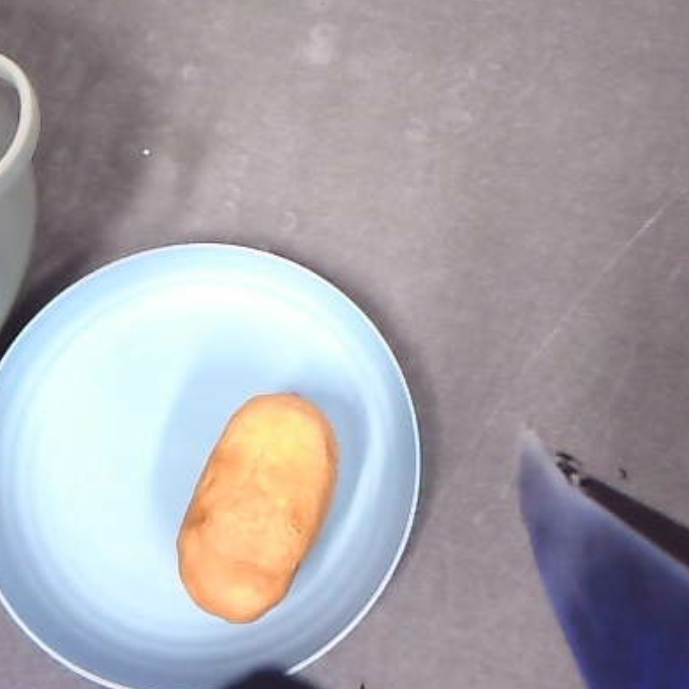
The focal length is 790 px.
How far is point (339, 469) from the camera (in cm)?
36.4
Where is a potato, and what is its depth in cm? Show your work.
Location: (265, 490)
Edges: (211, 613), (306, 400)
Apparent span = sqrt((306 - 211)**2 + (613 - 400)**2) = 233 px
Actual span ~ 9.0 cm
Distance = focal length * actual span / apparent span = 790 * 9.0 / 233 = 30.5 cm
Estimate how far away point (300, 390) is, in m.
0.379
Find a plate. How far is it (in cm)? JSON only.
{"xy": [108, 404], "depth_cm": 38.2}
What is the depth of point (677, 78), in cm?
42.3
